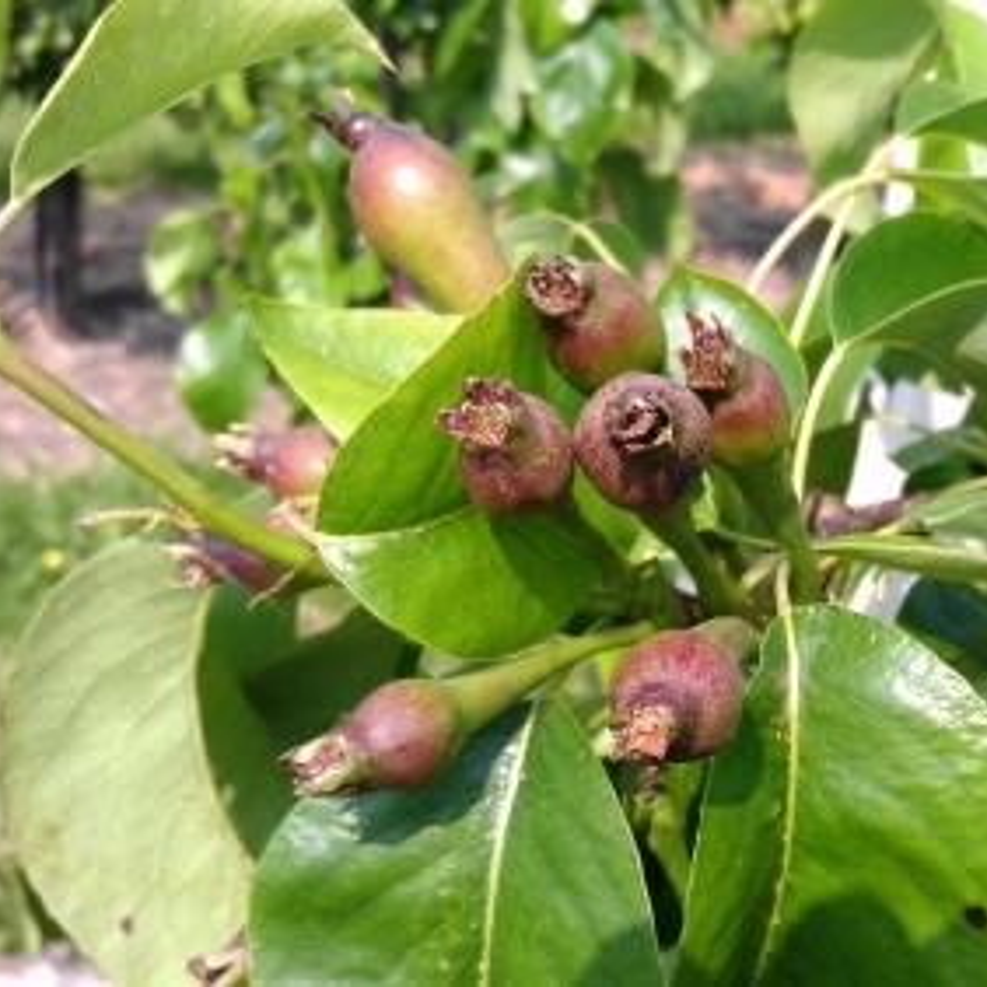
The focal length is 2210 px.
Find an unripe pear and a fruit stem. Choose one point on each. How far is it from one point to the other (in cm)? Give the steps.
Unripe pear: at (418, 208), depth ≈ 28.2 cm
Fruit stem: at (530, 673), depth ≈ 26.0 cm
Gap in the image plane ≈ 6.0 cm
Depth gap = 28.2 − 26.0 = 2.2 cm
Straight-line distance = √(gap in the image plane² + depth gap²) = √(6.0² + 2.2²) = 6.4 cm
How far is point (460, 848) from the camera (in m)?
0.26
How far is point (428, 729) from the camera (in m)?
0.24
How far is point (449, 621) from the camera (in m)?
0.25
